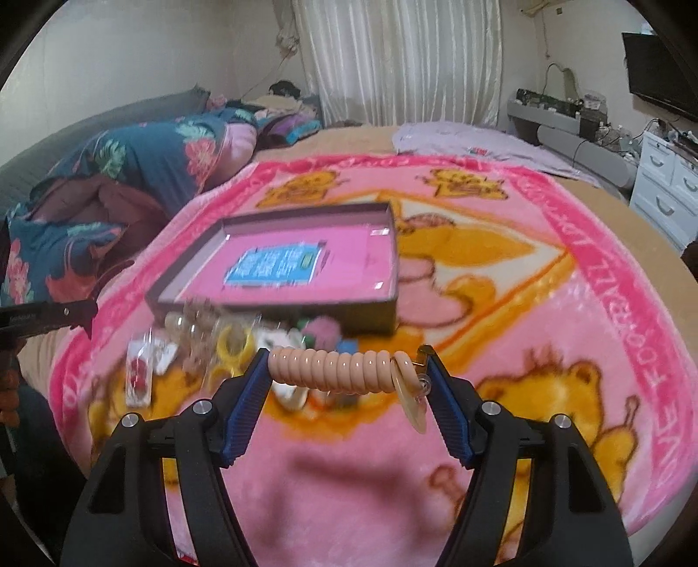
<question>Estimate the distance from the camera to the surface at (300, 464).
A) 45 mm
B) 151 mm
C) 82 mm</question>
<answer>B</answer>
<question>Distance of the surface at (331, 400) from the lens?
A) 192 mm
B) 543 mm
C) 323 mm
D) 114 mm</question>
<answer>A</answer>
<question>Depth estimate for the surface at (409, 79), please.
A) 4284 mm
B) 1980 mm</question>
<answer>B</answer>
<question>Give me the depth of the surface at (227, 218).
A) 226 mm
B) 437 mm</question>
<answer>B</answer>
